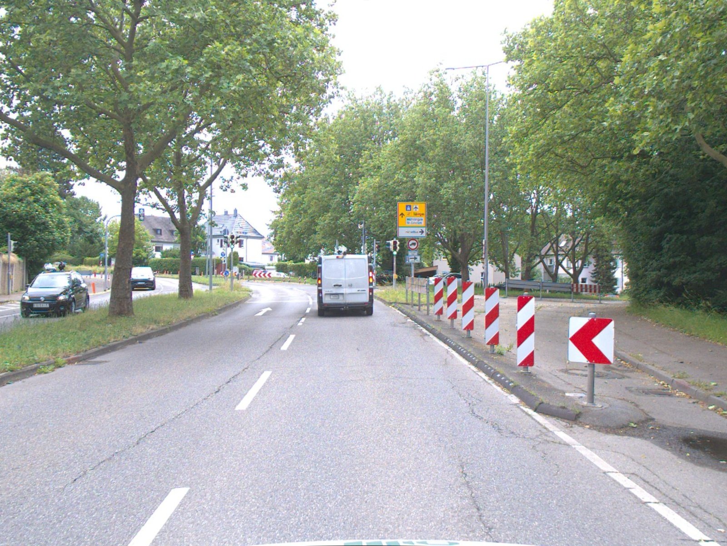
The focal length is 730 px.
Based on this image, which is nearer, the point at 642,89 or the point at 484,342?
the point at 642,89

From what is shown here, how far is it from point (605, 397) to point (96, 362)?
8.50m

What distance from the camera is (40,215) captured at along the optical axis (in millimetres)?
49493

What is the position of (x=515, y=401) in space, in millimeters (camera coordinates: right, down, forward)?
(1839, 1476, 8906)

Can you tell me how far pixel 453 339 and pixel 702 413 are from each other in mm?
7050

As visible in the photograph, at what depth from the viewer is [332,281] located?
919 inches

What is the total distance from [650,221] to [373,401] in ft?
58.2

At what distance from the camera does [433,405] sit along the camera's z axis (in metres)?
8.39

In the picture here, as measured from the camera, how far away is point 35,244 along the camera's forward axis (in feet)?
162

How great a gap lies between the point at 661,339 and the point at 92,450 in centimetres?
1296

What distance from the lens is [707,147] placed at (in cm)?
2203

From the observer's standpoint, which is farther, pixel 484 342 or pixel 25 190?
pixel 25 190

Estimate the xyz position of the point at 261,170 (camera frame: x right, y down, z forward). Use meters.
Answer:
(-5.17, -4.91, 36.93)

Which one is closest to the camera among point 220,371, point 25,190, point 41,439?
point 41,439

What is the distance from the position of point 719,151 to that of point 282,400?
58.5 feet

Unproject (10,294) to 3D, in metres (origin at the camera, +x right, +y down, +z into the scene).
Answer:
(-21.46, 1.23, 44.54)

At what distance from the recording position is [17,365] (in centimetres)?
1087

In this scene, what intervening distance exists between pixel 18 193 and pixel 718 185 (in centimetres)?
4349

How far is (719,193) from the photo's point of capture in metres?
22.1

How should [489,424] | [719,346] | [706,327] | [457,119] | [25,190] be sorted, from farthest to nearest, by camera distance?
1. [457,119]
2. [25,190]
3. [706,327]
4. [719,346]
5. [489,424]

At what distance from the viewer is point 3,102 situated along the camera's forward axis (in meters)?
21.4

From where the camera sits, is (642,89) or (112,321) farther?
(112,321)

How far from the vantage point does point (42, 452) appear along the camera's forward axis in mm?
6311
